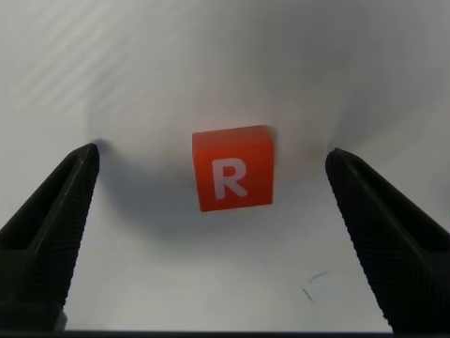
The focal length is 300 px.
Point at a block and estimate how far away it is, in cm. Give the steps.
Pixel: (232, 151)
Endpoints: (195, 172), (274, 164)
Apparent size = sqrt((274 - 195)**2 + (172 - 164)**2) = 79 px
Actual size ~ 2.9 cm
Depth = focal length * actual size / apparent size = 300 * 2.9 / 79 = 11.0 cm
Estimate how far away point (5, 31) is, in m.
0.105
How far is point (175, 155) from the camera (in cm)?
12.7
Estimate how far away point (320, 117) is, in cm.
12.0
